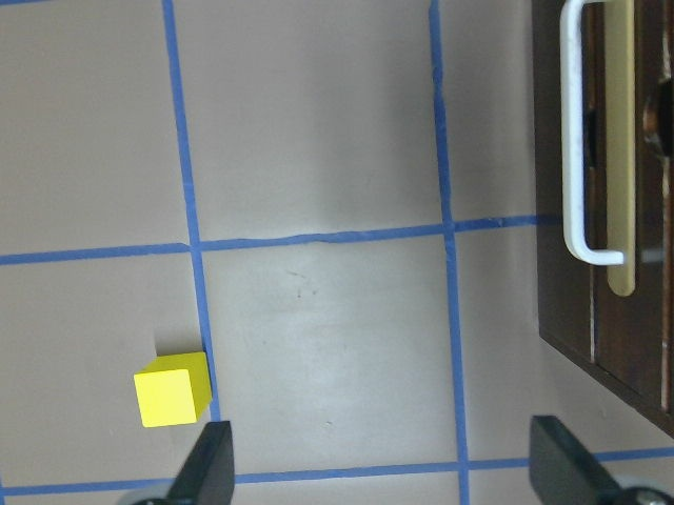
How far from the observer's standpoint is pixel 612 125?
30.3cm

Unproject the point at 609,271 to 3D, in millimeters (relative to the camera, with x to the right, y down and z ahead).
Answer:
(177, 12, 321)

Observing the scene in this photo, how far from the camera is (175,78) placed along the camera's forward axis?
17.79 inches

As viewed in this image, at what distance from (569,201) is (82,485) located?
0.529 m

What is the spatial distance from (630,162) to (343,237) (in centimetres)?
24.7

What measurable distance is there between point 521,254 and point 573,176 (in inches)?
6.65

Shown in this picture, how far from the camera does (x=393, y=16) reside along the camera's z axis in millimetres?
440

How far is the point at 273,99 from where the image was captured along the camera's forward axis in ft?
1.482

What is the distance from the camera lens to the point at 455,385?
1.570 feet

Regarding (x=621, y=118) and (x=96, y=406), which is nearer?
(x=621, y=118)

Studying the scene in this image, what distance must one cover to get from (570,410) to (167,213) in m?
0.435

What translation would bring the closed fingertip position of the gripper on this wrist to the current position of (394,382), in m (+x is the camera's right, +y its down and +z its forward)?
(0.041, 0.069, 0.320)

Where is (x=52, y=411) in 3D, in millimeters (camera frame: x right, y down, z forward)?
(-292, 160, 494)

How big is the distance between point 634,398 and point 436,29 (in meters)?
0.337

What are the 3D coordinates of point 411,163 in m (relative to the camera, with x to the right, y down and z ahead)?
(0.066, -0.085, 0.455)

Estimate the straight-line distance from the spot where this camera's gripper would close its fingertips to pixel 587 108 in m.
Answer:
0.275

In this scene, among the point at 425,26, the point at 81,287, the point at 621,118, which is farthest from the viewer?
the point at 81,287

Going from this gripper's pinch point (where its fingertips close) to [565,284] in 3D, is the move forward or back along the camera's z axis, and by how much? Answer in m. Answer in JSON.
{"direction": "forward", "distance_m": 0.239}

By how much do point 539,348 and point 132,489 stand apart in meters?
0.435

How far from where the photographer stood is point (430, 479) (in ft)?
1.609

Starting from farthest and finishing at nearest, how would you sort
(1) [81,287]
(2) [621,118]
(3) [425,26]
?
(1) [81,287], (3) [425,26], (2) [621,118]

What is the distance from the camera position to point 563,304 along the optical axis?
403 millimetres

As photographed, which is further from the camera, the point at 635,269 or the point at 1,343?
the point at 1,343

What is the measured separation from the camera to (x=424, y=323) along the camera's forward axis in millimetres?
472

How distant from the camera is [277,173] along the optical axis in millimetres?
459

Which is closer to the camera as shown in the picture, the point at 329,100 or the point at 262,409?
the point at 329,100

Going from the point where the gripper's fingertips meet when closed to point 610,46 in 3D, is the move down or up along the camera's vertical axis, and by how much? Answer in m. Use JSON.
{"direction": "up", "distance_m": 0.185}
